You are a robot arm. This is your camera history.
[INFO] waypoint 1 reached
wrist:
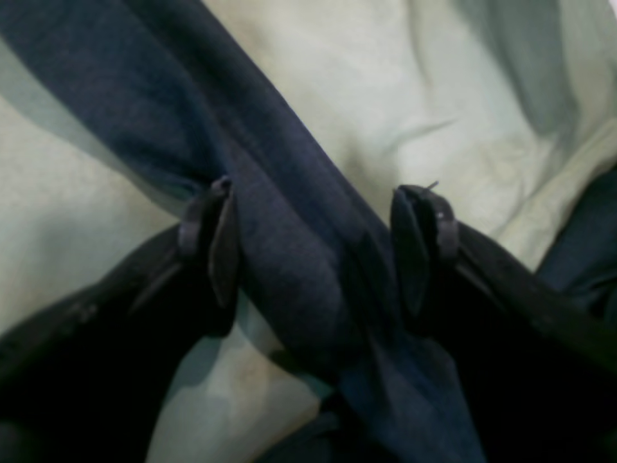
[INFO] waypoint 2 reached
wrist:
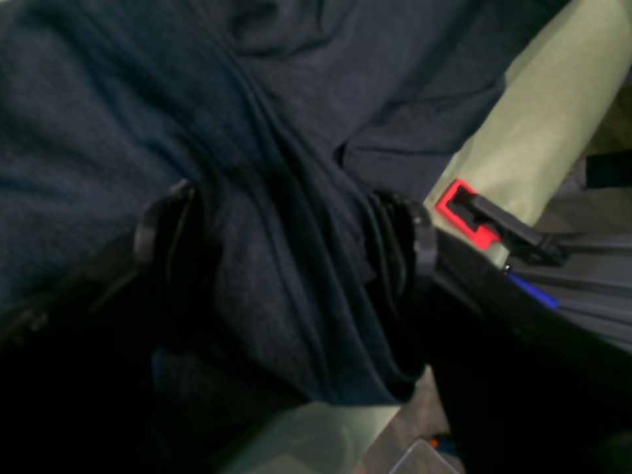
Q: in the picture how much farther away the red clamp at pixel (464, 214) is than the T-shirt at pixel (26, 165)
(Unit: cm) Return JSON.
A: {"value_cm": 7.3}
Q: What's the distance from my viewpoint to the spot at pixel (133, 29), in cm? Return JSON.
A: {"value_cm": 9.5}
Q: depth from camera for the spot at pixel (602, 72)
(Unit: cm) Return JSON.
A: {"value_cm": 19.9}
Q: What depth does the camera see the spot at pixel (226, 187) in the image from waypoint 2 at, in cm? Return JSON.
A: {"value_cm": 10.2}
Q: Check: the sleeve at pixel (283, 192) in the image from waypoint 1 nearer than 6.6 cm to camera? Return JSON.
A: {"value": false}
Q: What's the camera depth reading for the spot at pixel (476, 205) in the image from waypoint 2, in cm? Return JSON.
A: {"value_cm": 16.0}
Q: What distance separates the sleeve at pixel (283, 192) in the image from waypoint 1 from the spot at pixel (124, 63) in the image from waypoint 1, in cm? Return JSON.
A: {"value_cm": 6.0}
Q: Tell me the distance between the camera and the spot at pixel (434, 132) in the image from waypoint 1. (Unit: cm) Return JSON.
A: {"value_cm": 17.1}
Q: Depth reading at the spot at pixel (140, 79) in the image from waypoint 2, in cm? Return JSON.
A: {"value_cm": 9.9}
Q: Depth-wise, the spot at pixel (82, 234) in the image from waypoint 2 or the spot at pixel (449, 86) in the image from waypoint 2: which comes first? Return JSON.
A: {"value": "spot at pixel (82, 234) in the image from waypoint 2"}
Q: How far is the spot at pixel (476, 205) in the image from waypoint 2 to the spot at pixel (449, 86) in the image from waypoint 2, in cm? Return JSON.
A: {"value_cm": 5.2}
